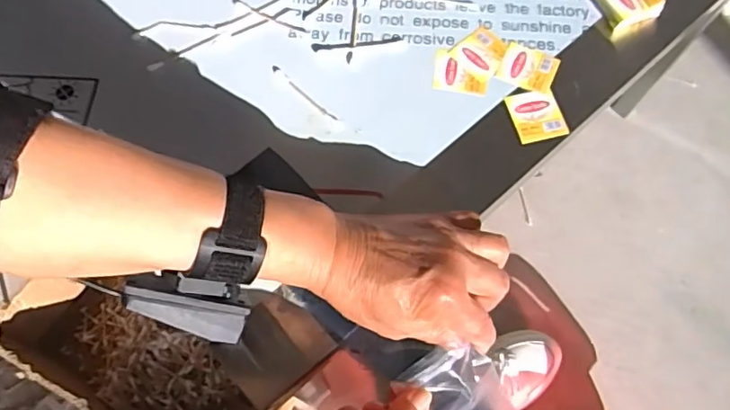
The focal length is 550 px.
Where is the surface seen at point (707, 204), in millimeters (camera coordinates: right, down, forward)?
(568, -1, 913)

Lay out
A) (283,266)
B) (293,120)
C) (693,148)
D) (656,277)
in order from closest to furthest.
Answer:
(283,266) < (293,120) < (656,277) < (693,148)

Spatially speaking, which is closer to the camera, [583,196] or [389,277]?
[389,277]

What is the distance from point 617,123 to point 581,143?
79mm

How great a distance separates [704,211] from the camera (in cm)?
90.9

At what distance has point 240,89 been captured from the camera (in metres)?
0.44

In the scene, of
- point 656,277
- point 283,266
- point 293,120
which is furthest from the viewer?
point 656,277

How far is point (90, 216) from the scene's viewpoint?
0.25 m

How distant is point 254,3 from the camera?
1.541 feet

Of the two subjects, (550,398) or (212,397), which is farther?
(550,398)

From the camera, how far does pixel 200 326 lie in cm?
32.0

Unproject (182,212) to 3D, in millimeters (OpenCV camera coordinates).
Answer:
(-90, 4, 272)

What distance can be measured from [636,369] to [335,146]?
2.073ft

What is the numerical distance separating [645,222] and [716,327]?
186mm

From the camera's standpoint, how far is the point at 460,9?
1.551 ft

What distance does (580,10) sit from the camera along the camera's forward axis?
473 millimetres

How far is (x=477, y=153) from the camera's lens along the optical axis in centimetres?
42.2

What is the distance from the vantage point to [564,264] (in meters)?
0.87

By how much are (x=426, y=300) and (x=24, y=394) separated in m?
0.71

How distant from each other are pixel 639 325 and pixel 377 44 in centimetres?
63.7

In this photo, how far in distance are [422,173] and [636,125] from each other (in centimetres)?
70.0

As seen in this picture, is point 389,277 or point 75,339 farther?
point 75,339

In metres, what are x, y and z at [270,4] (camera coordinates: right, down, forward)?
(-0.081, -0.170, 0.468)
